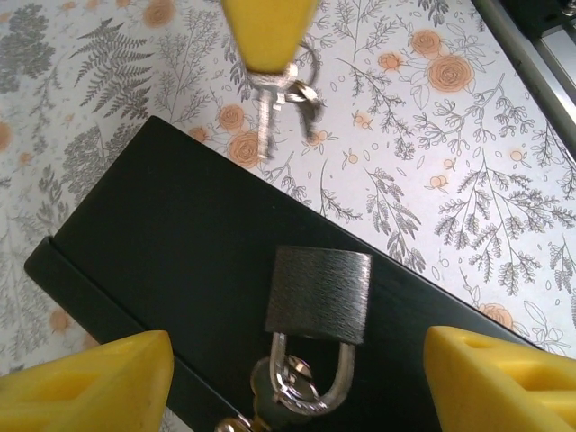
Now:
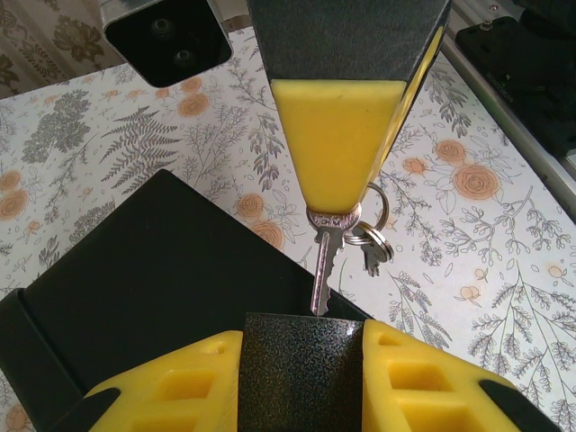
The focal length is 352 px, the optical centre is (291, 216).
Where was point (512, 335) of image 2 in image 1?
[473, 215]
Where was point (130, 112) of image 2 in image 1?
[94, 26]
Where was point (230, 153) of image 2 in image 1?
[205, 64]
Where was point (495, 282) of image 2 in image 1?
[461, 170]
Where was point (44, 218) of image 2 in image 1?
[33, 149]
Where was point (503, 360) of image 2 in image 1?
[464, 236]
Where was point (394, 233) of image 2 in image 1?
[370, 132]
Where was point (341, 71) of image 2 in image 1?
out of view
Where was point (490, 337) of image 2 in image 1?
[454, 218]
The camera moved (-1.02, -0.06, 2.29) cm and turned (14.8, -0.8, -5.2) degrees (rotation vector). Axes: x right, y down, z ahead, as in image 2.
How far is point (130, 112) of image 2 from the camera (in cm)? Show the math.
In image 1: (94, 26)
Lens distortion: small
With the camera's turn undone = (94, 26) rotated by (-14.8, 0.8, 5.2) degrees = (132, 117)
Shift in y = 117 - 112 = 5 px, too small to triangulate
Estimated depth ~ 45.0 cm
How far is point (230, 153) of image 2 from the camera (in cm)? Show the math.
In image 1: (205, 64)
Lens distortion: small
With the camera's turn undone = (205, 64) rotated by (-14.8, 0.8, 5.2) degrees = (225, 157)
Shift in x = 225 - 230 = -5 px, too small to triangulate
Estimated depth ~ 38.5 cm
